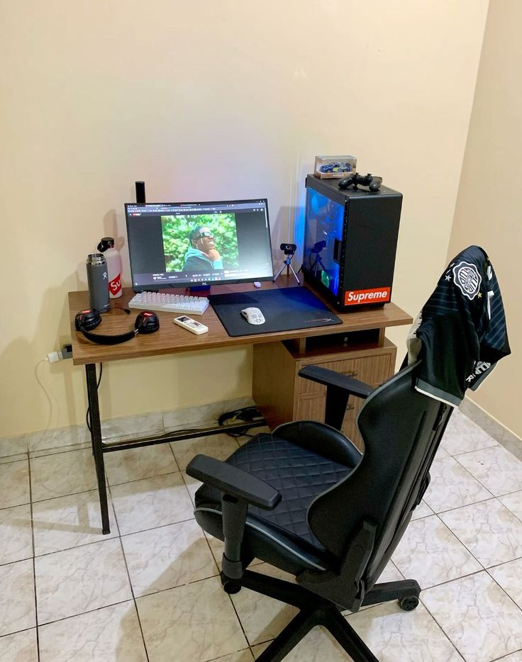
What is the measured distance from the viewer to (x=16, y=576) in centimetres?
199

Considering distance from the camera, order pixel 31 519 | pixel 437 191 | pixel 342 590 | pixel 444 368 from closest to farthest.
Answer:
1. pixel 444 368
2. pixel 342 590
3. pixel 31 519
4. pixel 437 191

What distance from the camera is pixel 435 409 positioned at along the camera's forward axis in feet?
3.92

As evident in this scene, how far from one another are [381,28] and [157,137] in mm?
999

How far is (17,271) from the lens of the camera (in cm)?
227

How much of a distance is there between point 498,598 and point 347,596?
834 mm

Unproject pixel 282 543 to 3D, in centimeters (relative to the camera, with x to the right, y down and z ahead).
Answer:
(5, 54, 147)

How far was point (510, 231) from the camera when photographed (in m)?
2.56

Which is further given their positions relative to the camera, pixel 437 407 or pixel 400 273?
pixel 400 273

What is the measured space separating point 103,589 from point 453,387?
56.0 inches

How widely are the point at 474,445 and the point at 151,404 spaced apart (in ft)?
5.01

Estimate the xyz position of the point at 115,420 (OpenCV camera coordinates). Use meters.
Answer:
(-0.66, 0.41, 2.66)

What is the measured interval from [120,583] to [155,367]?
0.95 metres

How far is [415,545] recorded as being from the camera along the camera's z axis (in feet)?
7.13

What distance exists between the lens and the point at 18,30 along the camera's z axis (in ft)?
6.41

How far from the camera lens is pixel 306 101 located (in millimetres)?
2361

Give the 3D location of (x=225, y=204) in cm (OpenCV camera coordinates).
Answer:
(-14, -49, 227)

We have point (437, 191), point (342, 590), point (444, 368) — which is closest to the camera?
point (444, 368)

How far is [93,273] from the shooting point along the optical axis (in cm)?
203

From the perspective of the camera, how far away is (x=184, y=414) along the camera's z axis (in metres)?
2.77

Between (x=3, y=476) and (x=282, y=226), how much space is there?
1.59 metres
